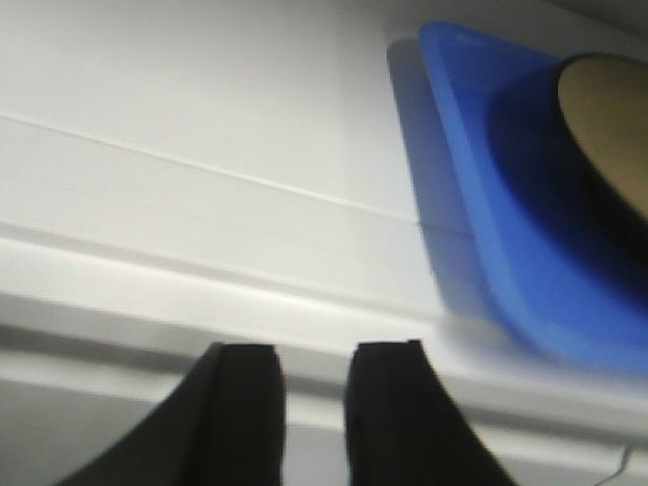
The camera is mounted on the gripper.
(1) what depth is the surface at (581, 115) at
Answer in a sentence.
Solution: From the look of it, the surface at (581, 115) is 37.2 centimeters from the camera.
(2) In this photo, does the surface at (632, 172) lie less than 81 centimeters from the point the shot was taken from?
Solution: yes
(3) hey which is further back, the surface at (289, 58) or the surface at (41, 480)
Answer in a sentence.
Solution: Comparing how far the surface at (289, 58) and the surface at (41, 480) are from the camera, the farther is the surface at (289, 58).
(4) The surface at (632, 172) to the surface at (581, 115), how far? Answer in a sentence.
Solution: The Euclidean distance from the surface at (632, 172) to the surface at (581, 115) measures 5.0 centimeters.
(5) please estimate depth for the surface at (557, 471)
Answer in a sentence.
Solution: The picture puts the surface at (557, 471) at a depth of 35.2 centimeters.
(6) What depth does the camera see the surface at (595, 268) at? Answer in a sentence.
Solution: The picture puts the surface at (595, 268) at a depth of 34.2 centimeters.
